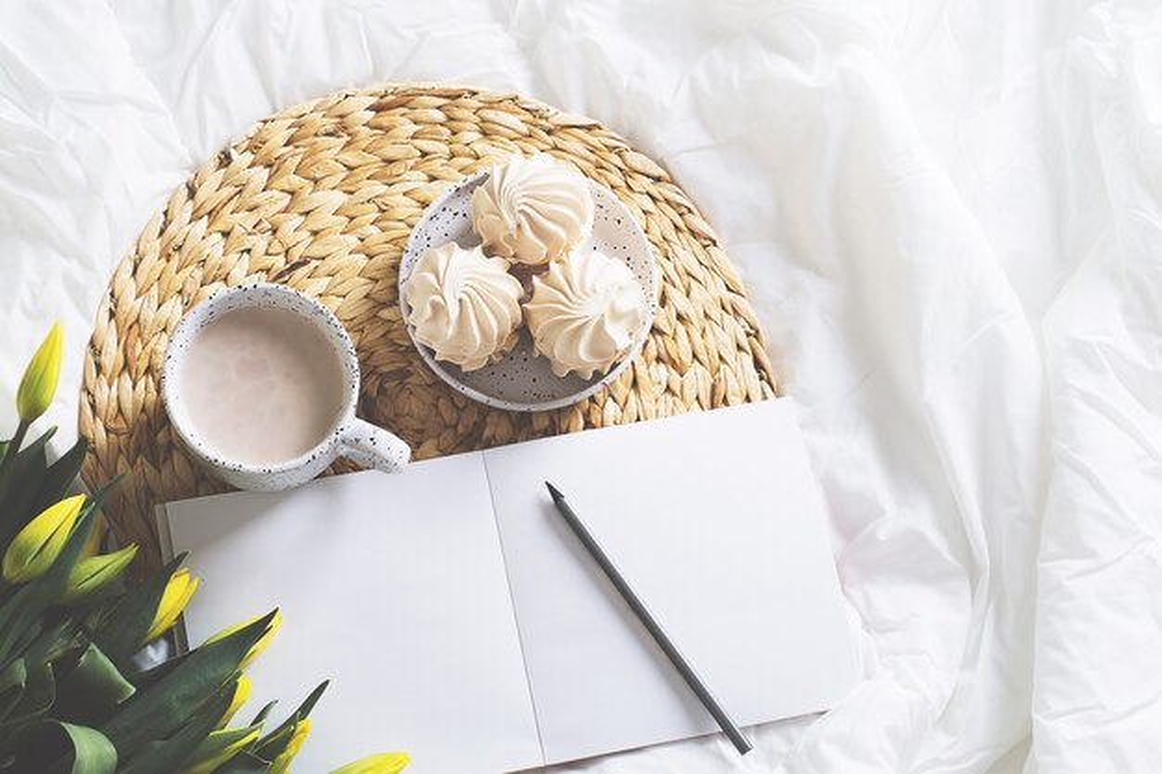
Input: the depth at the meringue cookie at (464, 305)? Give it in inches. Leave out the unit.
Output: 40.3
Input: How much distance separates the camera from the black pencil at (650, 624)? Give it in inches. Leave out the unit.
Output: 41.7
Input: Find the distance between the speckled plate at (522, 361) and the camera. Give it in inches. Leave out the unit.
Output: 42.0
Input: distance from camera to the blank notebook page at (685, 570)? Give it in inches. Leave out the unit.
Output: 42.3
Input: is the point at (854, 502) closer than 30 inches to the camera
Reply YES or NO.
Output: NO
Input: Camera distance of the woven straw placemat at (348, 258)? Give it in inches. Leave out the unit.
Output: 42.5
